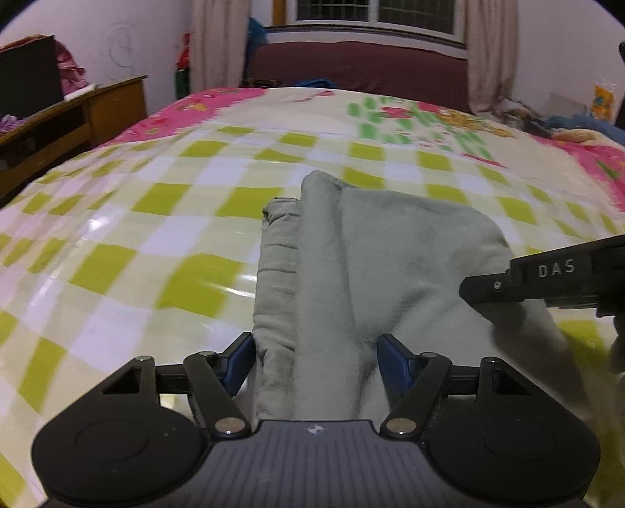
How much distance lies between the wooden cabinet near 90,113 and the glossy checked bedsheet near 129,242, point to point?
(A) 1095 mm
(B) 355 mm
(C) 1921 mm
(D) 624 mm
A
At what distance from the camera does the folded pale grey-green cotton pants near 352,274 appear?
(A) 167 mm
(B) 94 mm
A
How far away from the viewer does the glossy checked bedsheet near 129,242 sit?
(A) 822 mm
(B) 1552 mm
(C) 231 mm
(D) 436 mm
C
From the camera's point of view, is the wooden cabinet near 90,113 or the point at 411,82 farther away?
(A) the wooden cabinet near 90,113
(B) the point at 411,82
B
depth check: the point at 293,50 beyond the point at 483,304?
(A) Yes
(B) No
A
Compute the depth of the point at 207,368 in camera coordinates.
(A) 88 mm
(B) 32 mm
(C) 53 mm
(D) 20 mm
A
